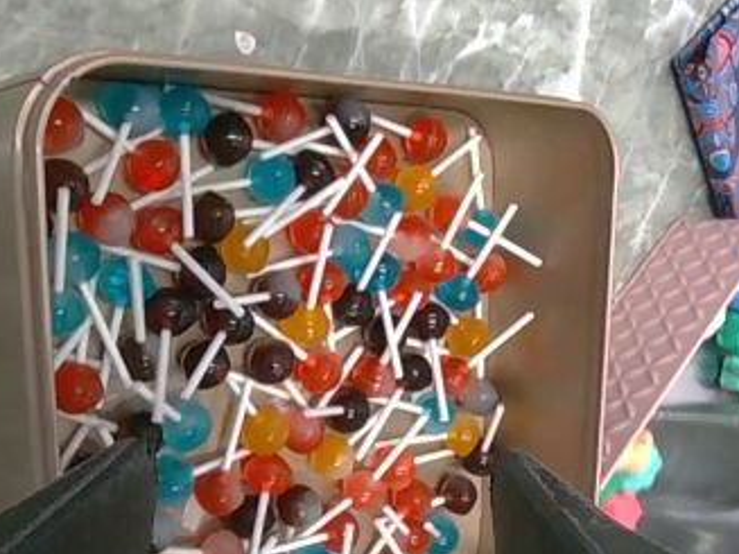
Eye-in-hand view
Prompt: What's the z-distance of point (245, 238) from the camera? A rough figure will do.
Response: 26cm.

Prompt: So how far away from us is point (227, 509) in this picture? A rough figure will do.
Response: 26cm.

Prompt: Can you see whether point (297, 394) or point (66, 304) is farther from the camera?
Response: Point (297, 394).

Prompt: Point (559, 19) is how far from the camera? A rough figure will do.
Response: 35cm.

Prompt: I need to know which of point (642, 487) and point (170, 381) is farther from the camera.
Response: Point (642, 487).

